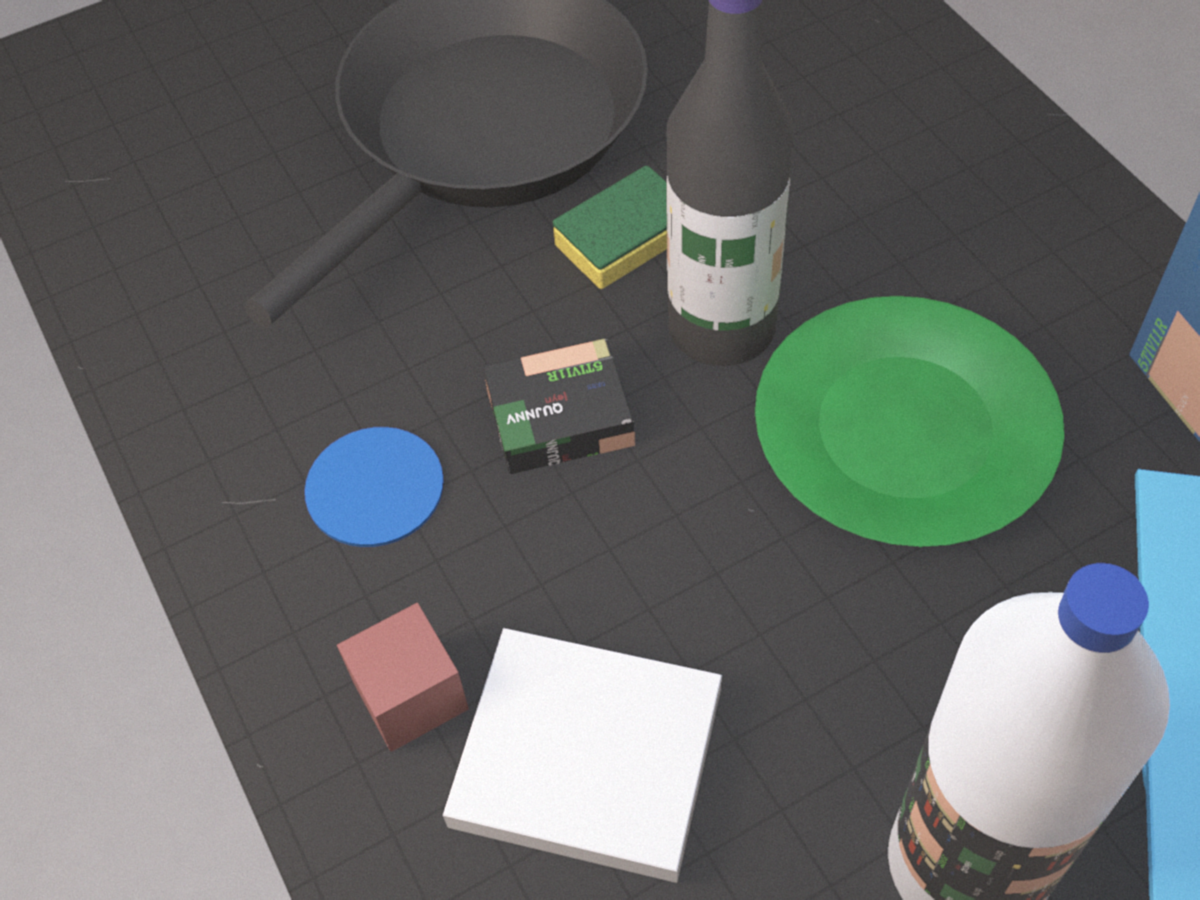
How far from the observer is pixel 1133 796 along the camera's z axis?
815 millimetres

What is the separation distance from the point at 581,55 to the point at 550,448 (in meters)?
0.395

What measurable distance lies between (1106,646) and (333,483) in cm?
55.3

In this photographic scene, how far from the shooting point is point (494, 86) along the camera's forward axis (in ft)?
3.790

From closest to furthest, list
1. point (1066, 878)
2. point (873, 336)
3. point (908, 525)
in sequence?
1. point (1066, 878)
2. point (908, 525)
3. point (873, 336)

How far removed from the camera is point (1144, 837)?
0.802 meters

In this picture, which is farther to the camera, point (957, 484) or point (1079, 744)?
point (957, 484)

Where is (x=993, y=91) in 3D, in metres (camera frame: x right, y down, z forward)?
(0.310, -0.282, 1.132)

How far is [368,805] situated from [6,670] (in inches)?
43.00

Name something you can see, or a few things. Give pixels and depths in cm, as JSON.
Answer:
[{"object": "plate", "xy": [909, 421], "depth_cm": 95.8}, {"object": "coaster", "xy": [374, 487], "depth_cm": 94.8}]

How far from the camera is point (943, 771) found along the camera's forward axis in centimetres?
65.1

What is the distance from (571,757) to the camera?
0.820 metres

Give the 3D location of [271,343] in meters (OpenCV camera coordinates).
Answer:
(-0.234, -0.076, 1.025)

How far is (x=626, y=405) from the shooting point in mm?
944

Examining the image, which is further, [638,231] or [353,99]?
[353,99]

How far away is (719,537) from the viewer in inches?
36.24

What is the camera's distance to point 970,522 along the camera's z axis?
2.958 feet

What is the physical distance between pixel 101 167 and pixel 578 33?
1.290ft
